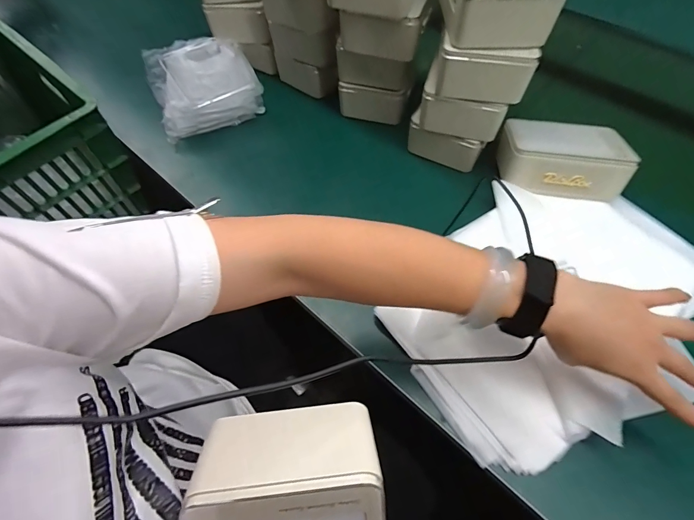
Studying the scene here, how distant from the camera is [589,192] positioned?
44.4 centimetres

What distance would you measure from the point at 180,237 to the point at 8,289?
82 millimetres

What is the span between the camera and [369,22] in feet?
1.471

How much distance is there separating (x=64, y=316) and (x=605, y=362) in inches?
14.08

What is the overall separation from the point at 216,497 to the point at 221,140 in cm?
54.5

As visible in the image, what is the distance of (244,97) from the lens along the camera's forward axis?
565mm

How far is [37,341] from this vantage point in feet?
0.626

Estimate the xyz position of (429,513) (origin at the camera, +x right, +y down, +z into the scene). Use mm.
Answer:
(108, 334, 477)

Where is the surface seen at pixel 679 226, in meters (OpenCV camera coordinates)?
(0.472, -0.048, 0.515)

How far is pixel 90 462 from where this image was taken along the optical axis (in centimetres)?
21.3

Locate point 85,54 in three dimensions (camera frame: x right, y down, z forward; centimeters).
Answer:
(-60.3, -47.5, 83.7)

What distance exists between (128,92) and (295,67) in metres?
0.508

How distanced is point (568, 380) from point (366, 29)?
0.462m

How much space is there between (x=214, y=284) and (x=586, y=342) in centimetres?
26.4

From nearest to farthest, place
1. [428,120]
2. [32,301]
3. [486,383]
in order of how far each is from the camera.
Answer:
[32,301] < [486,383] < [428,120]

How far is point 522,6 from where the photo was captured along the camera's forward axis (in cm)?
35.1

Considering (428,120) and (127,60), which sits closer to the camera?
(428,120)

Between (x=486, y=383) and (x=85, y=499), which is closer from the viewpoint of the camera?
(x=85, y=499)

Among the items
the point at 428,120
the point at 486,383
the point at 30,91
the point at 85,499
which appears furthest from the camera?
the point at 30,91

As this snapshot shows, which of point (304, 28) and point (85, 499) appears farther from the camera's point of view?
point (304, 28)

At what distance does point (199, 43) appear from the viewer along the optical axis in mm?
608

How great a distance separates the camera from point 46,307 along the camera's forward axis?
18.6cm

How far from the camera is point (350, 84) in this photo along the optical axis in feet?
1.793
